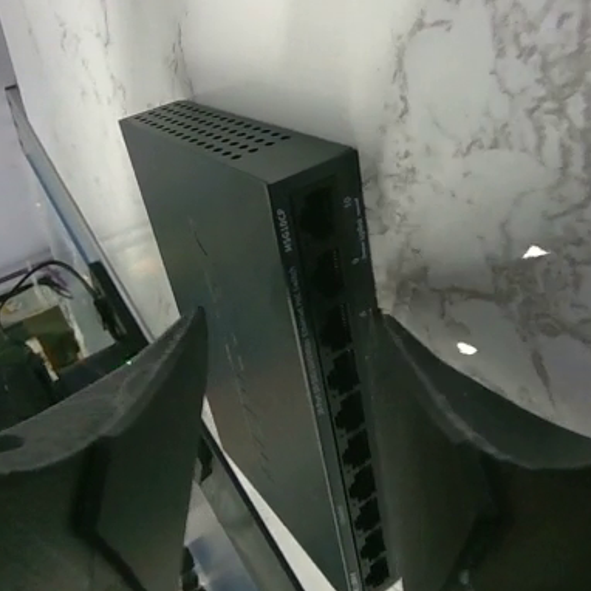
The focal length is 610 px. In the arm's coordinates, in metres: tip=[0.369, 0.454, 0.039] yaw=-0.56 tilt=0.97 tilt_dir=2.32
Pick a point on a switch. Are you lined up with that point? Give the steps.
Switch: at (228, 257)
Spot straight below the gripper: (296, 321)
Error right in the image ≈ -0.031 m
Error up in the image ≈ 0.001 m
Image right, in the arm's axes = (cos(yaw), sin(yaw)) = (cos(-0.56), sin(-0.56)) = (0.847, -0.531)
Image up, in the arm's axes = (-sin(yaw), cos(yaw)) = (0.531, 0.847)
Move = error right × image right + error up × image up = -0.031 × (0.847, -0.531) + 0.001 × (0.531, 0.847) = (-0.026, 0.017) m
Target = tip + move = (0.369, 0.454) + (-0.026, 0.017) = (0.343, 0.471) m
Distance to move = √((-0.026)² + 0.017²) = 0.031 m
Lined up (within 0.02 m)? 0.031 ≥ 0.02, so no
